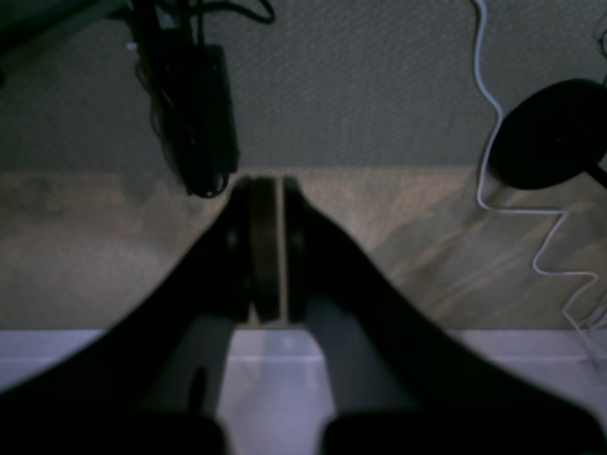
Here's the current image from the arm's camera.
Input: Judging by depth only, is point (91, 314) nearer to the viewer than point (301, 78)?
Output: No.
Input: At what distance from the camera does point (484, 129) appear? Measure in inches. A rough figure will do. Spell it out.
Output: Twenty-five inches.
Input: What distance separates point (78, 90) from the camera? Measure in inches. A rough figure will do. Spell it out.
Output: Twenty-one inches.
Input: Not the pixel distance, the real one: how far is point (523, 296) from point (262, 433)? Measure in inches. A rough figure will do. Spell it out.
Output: Thirty-one inches.
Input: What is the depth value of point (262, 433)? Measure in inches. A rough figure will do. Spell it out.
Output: Thirty-five inches.
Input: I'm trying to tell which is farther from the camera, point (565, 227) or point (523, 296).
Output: Point (523, 296).
